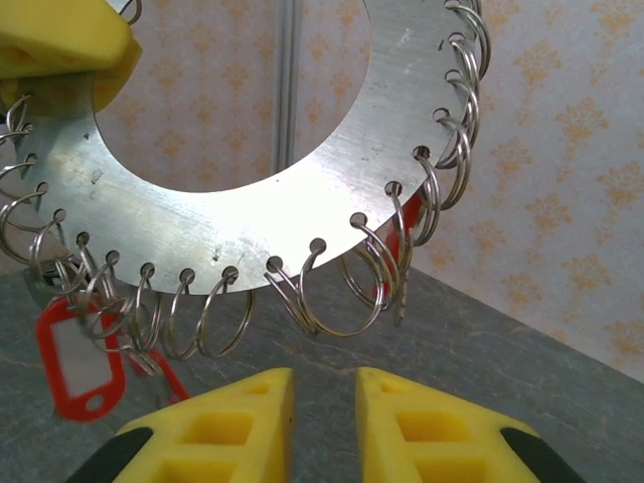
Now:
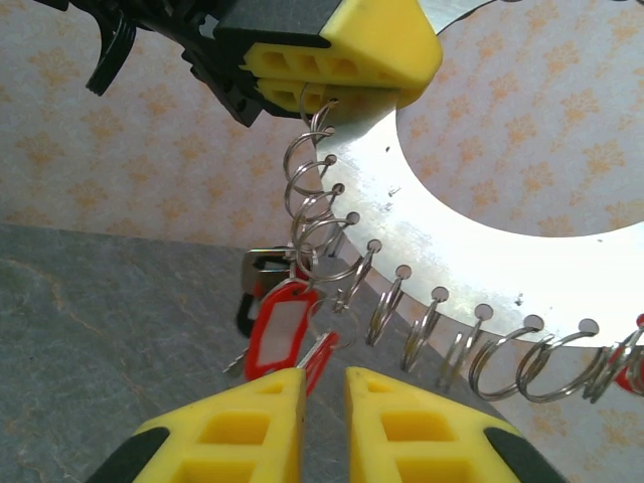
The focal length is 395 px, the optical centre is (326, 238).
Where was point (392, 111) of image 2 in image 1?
moved
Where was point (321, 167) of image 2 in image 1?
moved
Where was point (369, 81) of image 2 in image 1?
moved
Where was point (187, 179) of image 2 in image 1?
hidden
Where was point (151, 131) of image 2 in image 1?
hidden
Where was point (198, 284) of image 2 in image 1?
hidden
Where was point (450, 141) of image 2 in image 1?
[352, 49]
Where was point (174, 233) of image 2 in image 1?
hidden
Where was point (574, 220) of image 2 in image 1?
[490, 87]
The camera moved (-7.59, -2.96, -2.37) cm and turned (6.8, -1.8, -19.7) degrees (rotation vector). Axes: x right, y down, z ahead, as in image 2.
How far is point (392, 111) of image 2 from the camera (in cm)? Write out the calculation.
Same point in image 1: it moved, so can't triangulate
Depth ≈ 12.8 cm
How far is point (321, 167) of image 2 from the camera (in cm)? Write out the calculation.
Same point in image 1: it moved, so can't triangulate
Depth ≈ 12.8 cm
